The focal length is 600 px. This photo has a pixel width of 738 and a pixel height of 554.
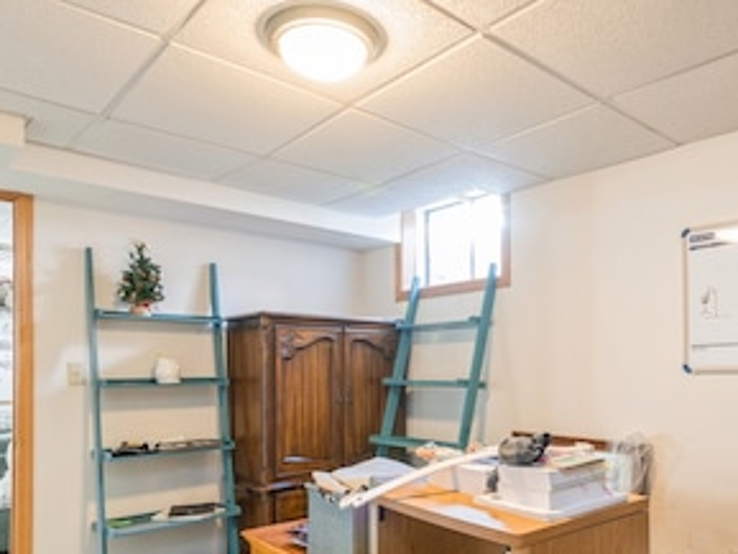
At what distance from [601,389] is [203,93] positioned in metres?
2.08

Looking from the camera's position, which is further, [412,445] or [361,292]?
[361,292]

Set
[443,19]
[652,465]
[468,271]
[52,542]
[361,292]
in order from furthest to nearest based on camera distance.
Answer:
[361,292], [468,271], [52,542], [652,465], [443,19]

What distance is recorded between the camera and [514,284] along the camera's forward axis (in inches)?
124

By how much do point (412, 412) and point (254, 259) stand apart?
1.37 m

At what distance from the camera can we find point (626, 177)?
2.75 meters

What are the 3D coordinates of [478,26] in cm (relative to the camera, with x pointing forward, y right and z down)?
(183, 33, -69)

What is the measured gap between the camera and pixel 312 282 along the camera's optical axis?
4.05 m

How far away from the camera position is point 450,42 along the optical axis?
6.29 feet

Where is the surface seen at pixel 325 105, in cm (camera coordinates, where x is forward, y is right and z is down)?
(238, -15, -60)

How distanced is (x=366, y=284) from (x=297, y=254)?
0.54 m

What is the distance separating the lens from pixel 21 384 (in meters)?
2.98

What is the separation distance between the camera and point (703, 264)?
7.87 feet

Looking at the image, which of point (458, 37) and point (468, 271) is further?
point (468, 271)

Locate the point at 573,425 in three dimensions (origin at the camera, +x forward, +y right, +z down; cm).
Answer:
(277, 101, 74)

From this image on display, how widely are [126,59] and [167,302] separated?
164cm

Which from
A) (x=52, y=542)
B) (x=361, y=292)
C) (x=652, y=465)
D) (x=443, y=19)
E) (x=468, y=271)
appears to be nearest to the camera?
(x=443, y=19)

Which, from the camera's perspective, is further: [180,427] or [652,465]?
[180,427]

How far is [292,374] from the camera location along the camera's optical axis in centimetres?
325

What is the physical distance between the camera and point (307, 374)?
330 cm

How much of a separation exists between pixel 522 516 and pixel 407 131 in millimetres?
1771

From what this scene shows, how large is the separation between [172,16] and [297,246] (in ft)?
7.29

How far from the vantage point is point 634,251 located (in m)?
2.66
